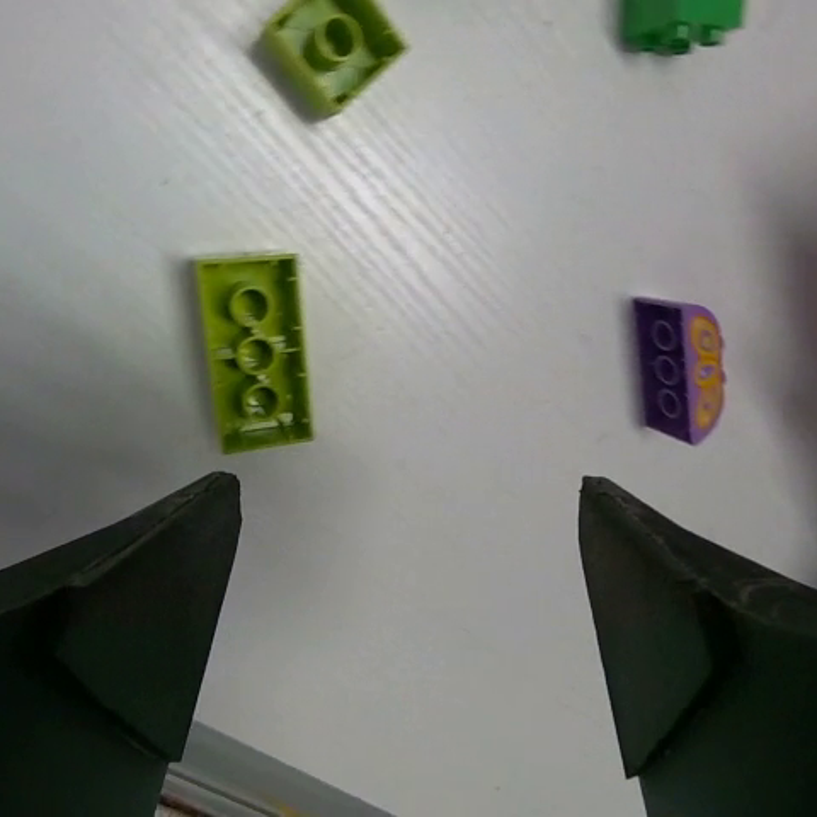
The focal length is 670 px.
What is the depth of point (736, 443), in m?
0.345
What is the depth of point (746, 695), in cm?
7.0
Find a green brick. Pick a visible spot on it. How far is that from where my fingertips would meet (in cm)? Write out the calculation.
Where the fingertips would meet: pixel (405, 490), depth ≈ 14.9 cm
Green brick: pixel (251, 314), depth ≈ 21.7 cm
Forward = object depth - fingertip depth = 21.7 - 14.9 = 6.8 cm
Right of the fingertips ≈ -5.3 cm
Down from the fingertips ≈ -5.0 cm
Total distance = √(forward² + right² + down²) = √(6.8² + (-5.3)² + (-5.0)²) = 10.0 cm
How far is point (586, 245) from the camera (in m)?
0.279
